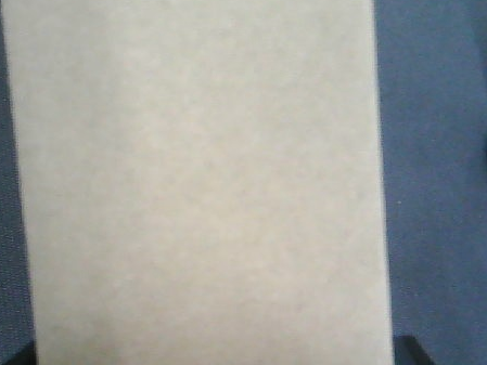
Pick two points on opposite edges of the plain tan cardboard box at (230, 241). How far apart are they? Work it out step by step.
True span ≈ 5.0 cm
Edge pixels: (29, 253), (383, 232)
Apparent span = √((383 - 29)² + (253 - 232)²) = 355 px
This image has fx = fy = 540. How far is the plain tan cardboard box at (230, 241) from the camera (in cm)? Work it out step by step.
Depth = focal length · true span / apparent span = 540 · 5.0 / 355 = 7.6 cm
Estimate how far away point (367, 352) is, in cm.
7.4
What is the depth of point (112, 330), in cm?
7.4
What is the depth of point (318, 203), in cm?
7.4
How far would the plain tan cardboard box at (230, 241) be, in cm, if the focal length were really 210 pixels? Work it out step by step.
Depth = focal length · true span / apparent span = 210 · 5.0 / 355 = 3.0 cm
